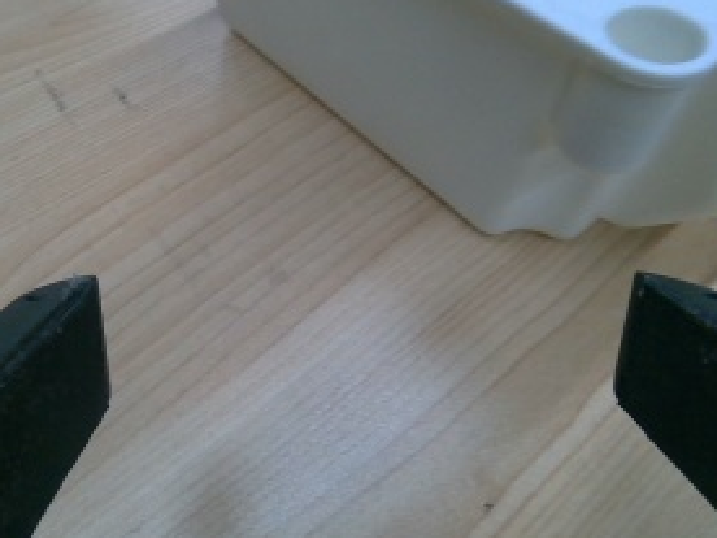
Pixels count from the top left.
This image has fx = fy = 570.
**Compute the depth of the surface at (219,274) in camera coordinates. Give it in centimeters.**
16.4 centimeters

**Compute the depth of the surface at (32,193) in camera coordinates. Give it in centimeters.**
17.9 centimeters

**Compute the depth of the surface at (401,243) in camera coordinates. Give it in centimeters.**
17.1 centimeters

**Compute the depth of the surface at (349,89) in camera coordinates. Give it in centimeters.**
17.7 centimeters

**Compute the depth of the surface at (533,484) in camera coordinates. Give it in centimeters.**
13.7 centimeters

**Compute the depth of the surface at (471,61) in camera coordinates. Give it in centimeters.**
12.6 centimeters

